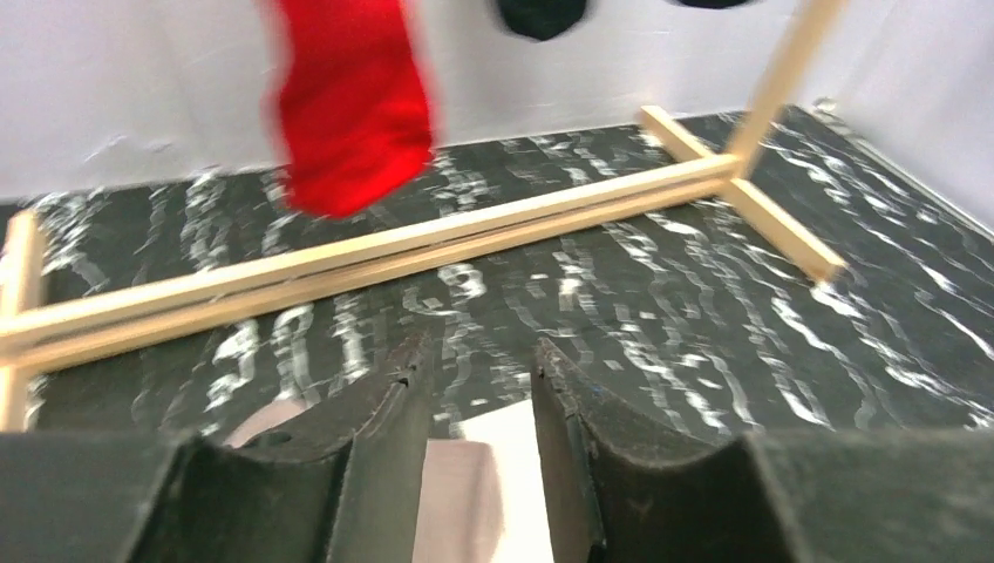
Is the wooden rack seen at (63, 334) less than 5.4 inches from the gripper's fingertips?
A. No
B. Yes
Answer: A.
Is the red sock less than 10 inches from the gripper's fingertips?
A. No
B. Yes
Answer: B.
